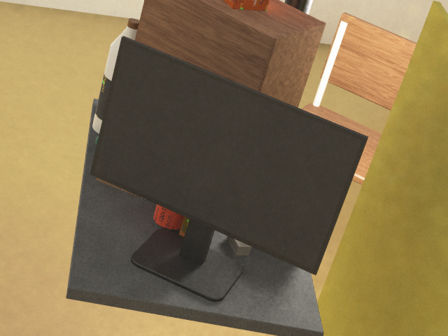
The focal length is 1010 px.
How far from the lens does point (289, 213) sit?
207.0 centimetres

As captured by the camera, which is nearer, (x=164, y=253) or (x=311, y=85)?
(x=164, y=253)

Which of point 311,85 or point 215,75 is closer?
point 215,75

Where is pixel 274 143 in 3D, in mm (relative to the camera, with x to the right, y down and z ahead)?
(101, -48, 2021)

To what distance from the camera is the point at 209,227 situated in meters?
2.15

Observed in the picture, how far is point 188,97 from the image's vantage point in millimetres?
2052

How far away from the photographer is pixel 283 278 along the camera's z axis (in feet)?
7.44

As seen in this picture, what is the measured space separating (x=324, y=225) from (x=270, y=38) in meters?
0.44

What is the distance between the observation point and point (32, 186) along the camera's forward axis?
3822mm

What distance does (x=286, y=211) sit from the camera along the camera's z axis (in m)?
2.07

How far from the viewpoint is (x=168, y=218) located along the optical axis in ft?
7.54

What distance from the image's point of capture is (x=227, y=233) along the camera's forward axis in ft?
7.03

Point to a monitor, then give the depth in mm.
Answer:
(220,168), 2087 mm

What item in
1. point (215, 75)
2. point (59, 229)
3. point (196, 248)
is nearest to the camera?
point (215, 75)

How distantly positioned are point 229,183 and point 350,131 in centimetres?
29.0

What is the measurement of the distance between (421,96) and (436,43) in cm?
14.0

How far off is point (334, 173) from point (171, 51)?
0.58m

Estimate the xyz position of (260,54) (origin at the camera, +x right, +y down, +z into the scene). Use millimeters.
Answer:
(81, -251, 2237)
